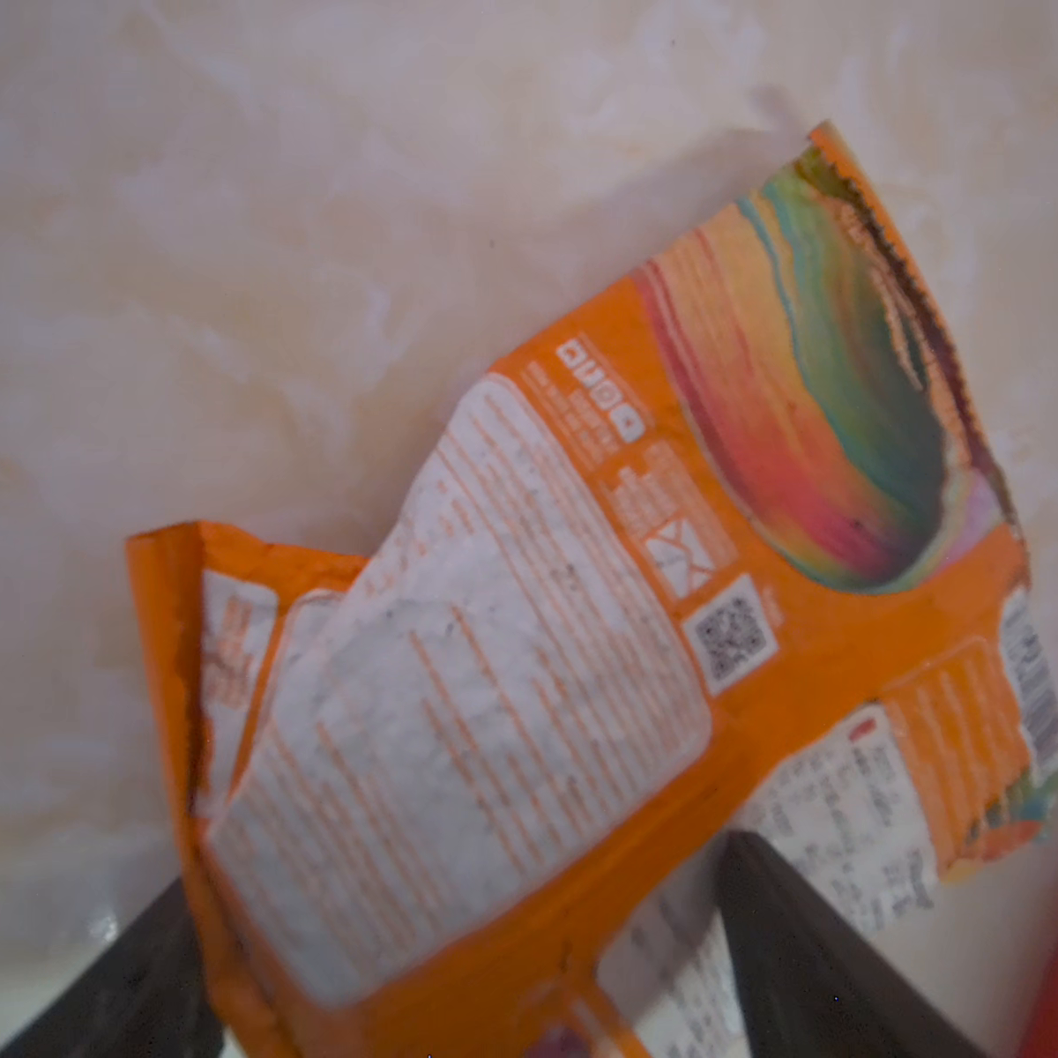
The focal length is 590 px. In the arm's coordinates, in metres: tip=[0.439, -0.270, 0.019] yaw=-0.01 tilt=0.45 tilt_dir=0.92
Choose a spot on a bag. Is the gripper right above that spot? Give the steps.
Bag: at (682, 611)
Where the gripper would land: (459, 826)
Gap right in the image ≈ 0.024 m
Gap up in the image ≈ 0.042 m
Image right, in the arm's axes = (cos(yaw), sin(yaw)) = (cos(-0.01), sin(-0.01)) = (1.000, -0.010)
Image up, in the arm's axes = (-sin(yaw), cos(yaw)) = (0.010, 1.000)
Move = gap right × image right + gap up × image up = 0.024 × (1.000, -0.010) + 0.042 × (0.010, 1.000) = (0.024, 0.042) m
Goal = tip + move = (0.439, -0.270) + (0.024, 0.042) = (0.463, -0.228) m
Distance to move = √(0.024² + 0.042²) = 0.048 m
Lined up (within 0.02 m)? 0.048 ≥ 0.02, so no
